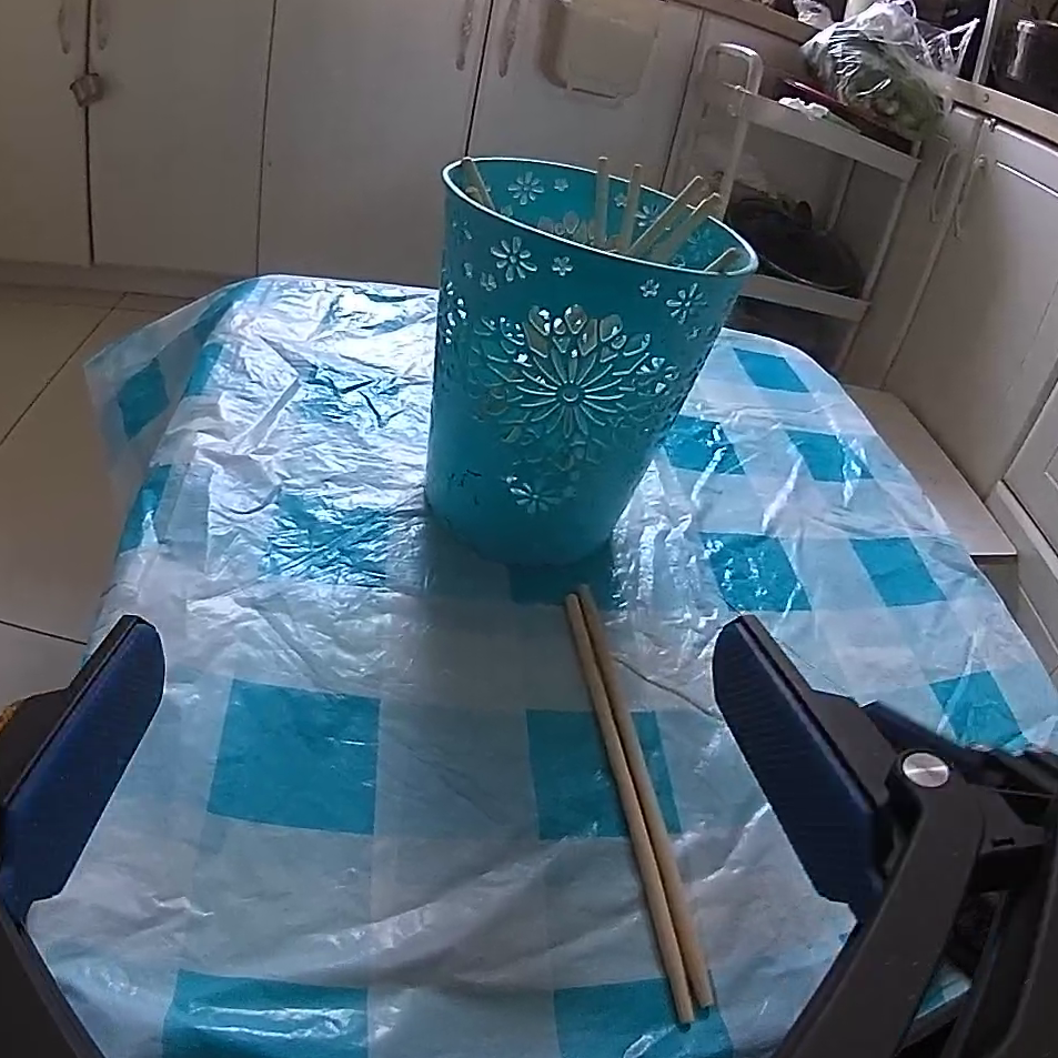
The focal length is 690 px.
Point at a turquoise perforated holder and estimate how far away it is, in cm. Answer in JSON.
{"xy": [572, 365], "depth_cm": 25.9}
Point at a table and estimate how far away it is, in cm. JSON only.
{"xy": [328, 818], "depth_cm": 21.0}
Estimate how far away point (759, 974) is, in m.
0.163
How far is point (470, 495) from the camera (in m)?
0.320
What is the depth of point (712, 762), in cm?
25.0
